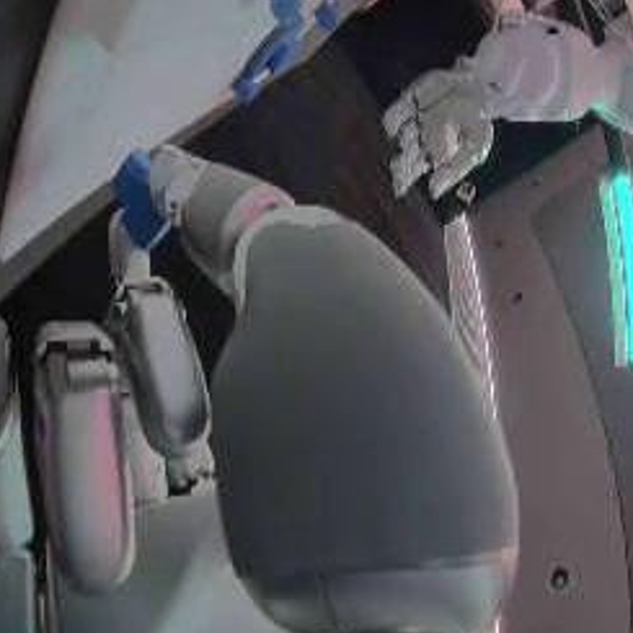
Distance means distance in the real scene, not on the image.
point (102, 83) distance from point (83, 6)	40 millimetres.
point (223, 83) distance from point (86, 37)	193 millimetres.
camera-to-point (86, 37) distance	66 millimetres.
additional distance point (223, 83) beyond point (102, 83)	148 millimetres.
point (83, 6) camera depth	56 millimetres.
